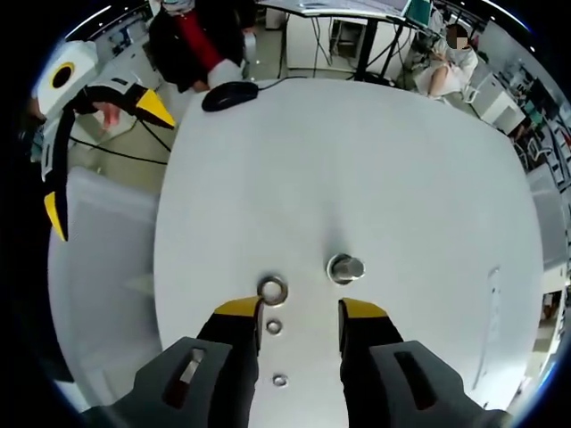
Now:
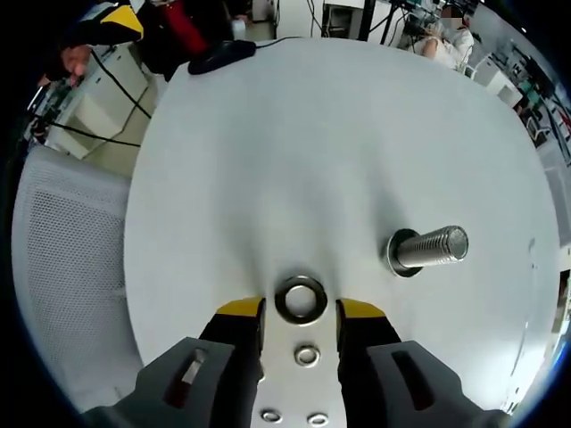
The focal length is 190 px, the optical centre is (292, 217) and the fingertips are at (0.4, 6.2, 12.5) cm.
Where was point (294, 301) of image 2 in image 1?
[268, 291]
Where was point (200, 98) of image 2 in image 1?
[213, 138]
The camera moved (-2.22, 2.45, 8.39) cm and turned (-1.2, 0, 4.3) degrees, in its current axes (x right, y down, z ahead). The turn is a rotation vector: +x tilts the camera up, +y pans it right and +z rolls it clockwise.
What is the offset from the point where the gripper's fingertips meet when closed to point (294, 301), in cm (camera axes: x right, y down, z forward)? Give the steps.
Same point in image 1: (268, 291)
Lens distortion: too large to triangulate
Depth ≈ 12.1 cm
Right of the camera ≈ 0.2 cm
Down from the camera ≈ 5.7 cm
Offset = (right, down, depth) - fingertips = (0.2, 5.7, 12.1) - (0.4, 6.2, 12.5) = (-0.2, -0.5, -0.4) cm
Is that point where the fingertips would close? yes
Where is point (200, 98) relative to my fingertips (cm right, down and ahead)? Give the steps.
Same point in image 1: (213, 138)
Lens distortion: too large to triangulate
Depth ≈ 18.0 cm
Right of the camera ≈ -11.3 cm
Down from the camera ≈ -14.8 cm
Offset = (right, down, depth) - fingertips = (-11.3, -14.8, 18.0) - (0.4, 6.2, 12.5) = (-11.7, -21.0, 5.5) cm
Is that point where the fingertips would close? no
